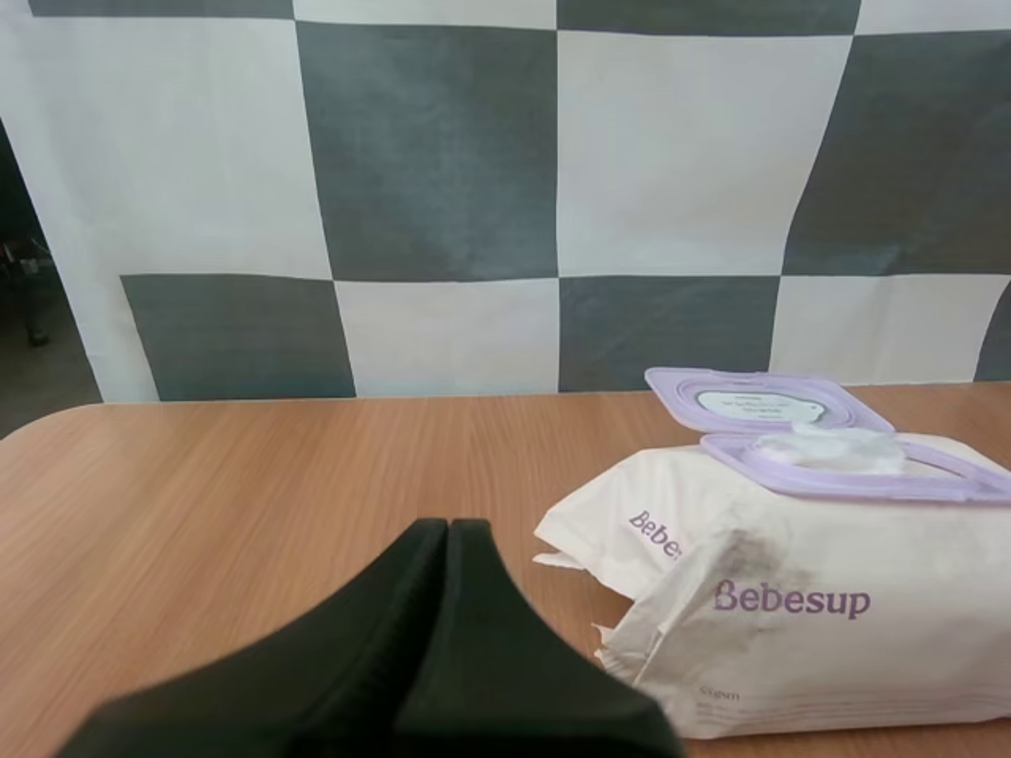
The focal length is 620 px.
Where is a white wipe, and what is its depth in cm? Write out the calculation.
Location: (845, 450)
Endpoints: (756, 443), (905, 455)
Apparent span = sqrt((905 - 756)^2 + (455 - 443)^2) = 149 px
Physical span ≈ 6.0 cm
Distance = focal length * physical span / apparent span = 620 * 6.0 / 149 = 25.0 cm
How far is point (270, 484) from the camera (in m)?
0.375
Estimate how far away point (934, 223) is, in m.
0.390
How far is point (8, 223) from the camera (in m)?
2.698
